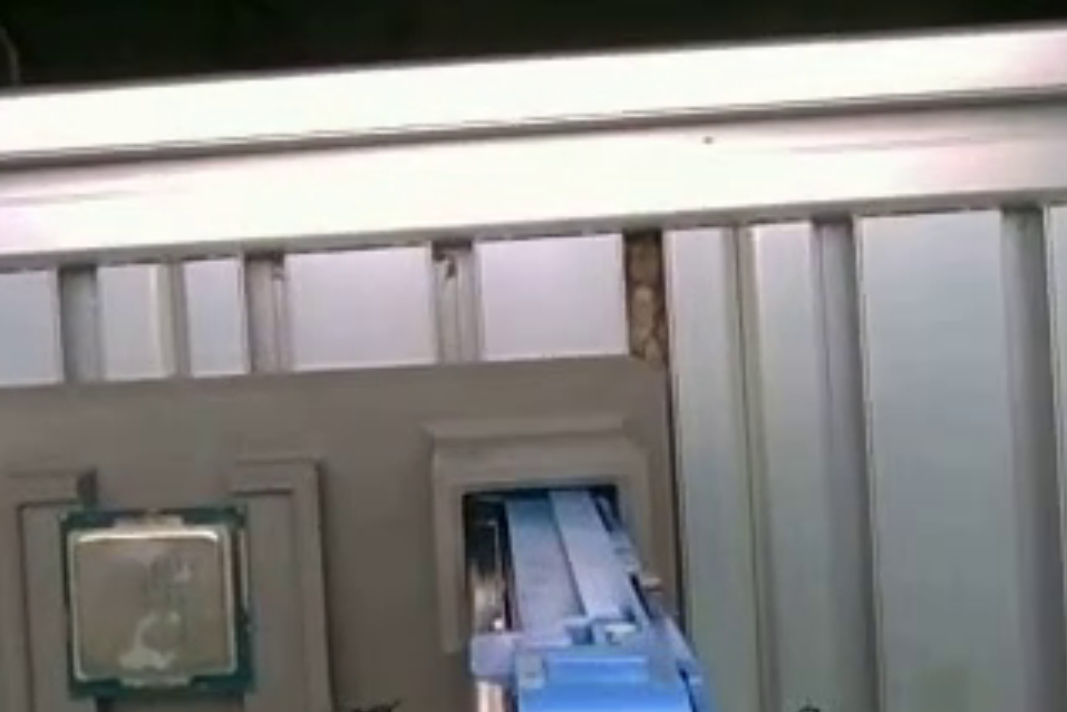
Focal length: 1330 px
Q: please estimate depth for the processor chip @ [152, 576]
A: 257 mm from the camera.
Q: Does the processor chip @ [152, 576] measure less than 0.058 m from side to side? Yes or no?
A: Yes
